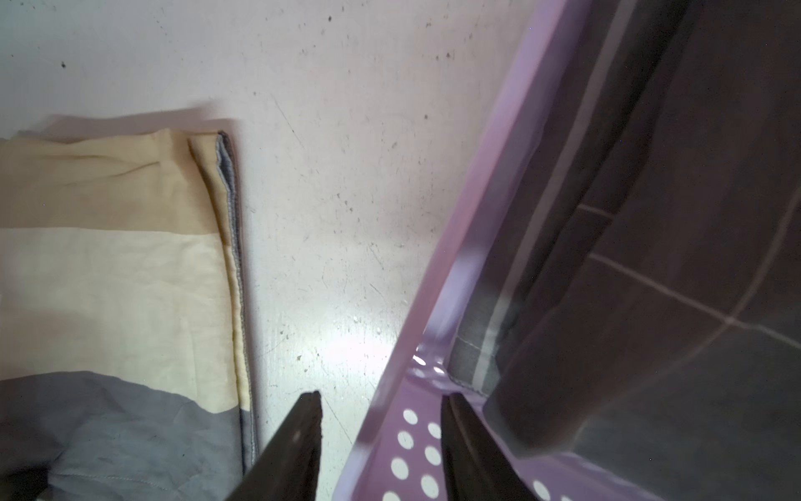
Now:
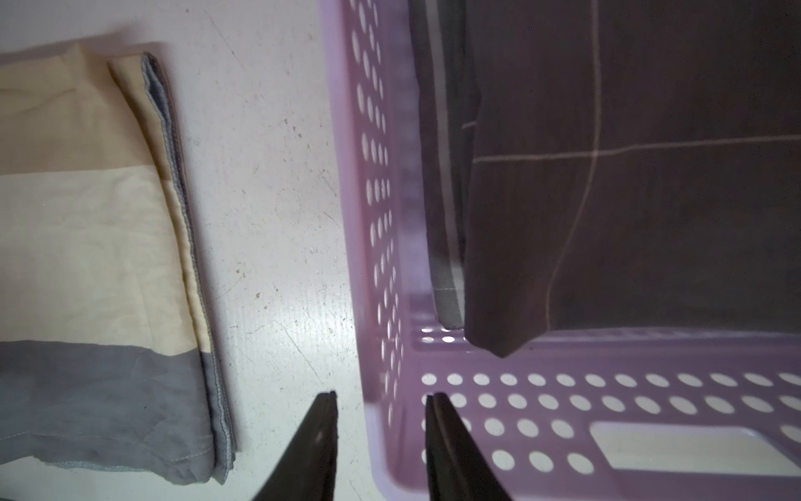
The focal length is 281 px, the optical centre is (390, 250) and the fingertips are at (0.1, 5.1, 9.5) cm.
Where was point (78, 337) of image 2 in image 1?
[131, 377]
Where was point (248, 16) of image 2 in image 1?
[309, 99]
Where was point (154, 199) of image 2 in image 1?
[216, 264]
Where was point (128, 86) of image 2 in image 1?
[203, 161]
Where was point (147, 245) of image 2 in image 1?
[204, 306]
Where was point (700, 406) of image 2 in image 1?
out of view
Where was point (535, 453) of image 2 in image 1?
out of view
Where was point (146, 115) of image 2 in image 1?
[215, 186]
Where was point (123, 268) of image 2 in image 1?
[179, 324]
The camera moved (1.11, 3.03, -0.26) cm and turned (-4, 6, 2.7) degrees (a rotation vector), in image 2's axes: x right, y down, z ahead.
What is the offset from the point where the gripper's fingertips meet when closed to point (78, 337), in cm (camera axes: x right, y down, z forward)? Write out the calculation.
In image 1: (131, 377)
Lens distortion: small
Corrected for the turn = (131, 377) rotated by (4, -6, -2.7) degrees = (87, 380)
Parallax in y = 380 - 337 = 43 px
Pixels from centre = 380 - 250 = 130 px
Depth = (focal length * move down - pixels from centre * move ahead) / parallax = (281 * 3.03 - 130 * (-0.26)) / 43 = (851.43 - (-33.8)) / 43 = 885.23 / 43 = 20.6 cm
Right of the camera: about -23.0 cm
Down from the camera: about 6.0 cm
Offset = (right, down, depth) - fingertips = (-23.0, 6.0, 20.6) - (0.1, 5.1, 9.5) = (-23.1, 0.9, 11.1) cm
Between the fingers? no
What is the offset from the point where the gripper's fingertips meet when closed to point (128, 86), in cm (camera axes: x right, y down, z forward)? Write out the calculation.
In image 1: (203, 161)
Lens distortion: small, but non-square pixels can throw off triangulation
Estimated depth: about 16.5 cm
Right of the camera: about -15.4 cm
Down from the camera: about -9.0 cm
Offset = (right, down, depth) - fingertips = (-15.4, -9.0, 16.5) - (0.1, 5.1, 9.5) = (-15.5, -14.1, 7.0) cm
Between the fingers? no
